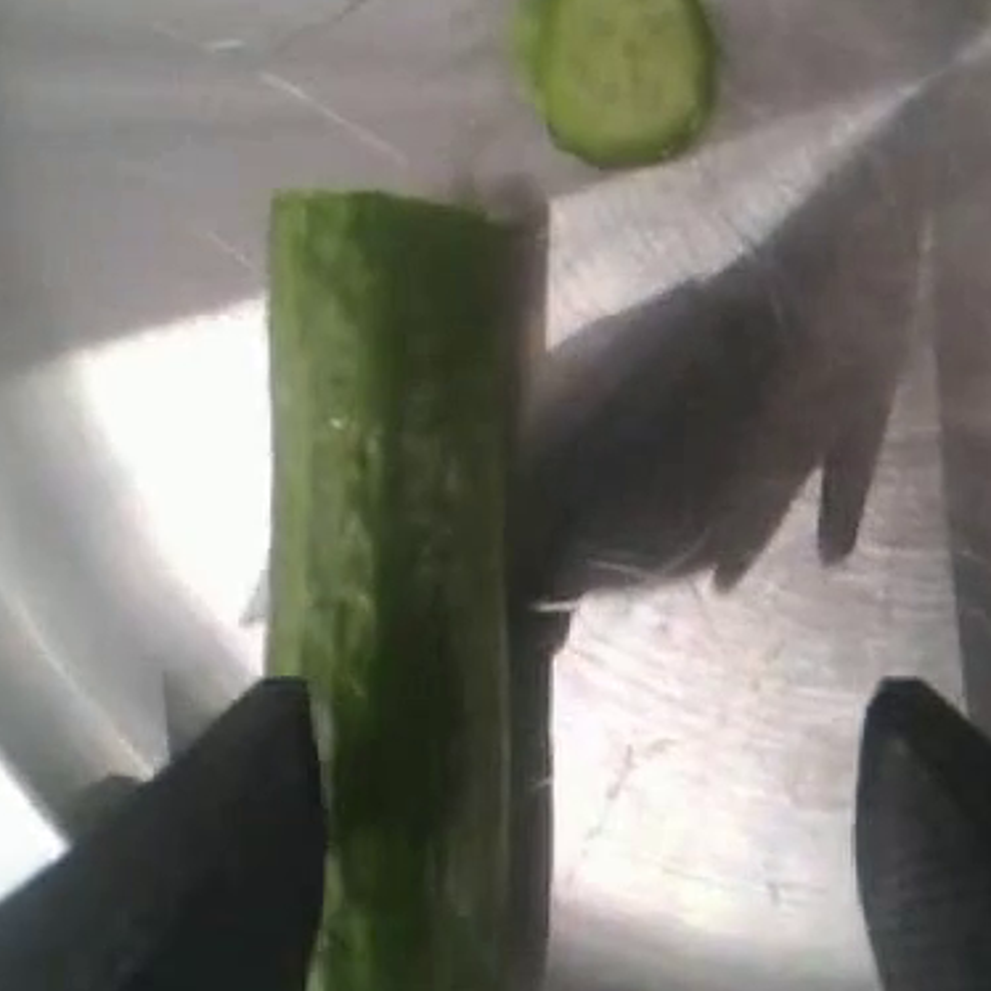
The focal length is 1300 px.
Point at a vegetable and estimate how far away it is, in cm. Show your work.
Location: (393, 287)
Opposite edges: (268, 656), (504, 658)
Apparent span = sqrt((504 - 268)^2 + (658 - 656)^2) = 236 px
True span: about 2.3 cm
Depth = focal length * true span / apparent span = 1300 * 2.3 / 236 = 12.7 cm
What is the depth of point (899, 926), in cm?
10.5
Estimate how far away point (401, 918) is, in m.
0.12
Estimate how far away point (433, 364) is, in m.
0.12
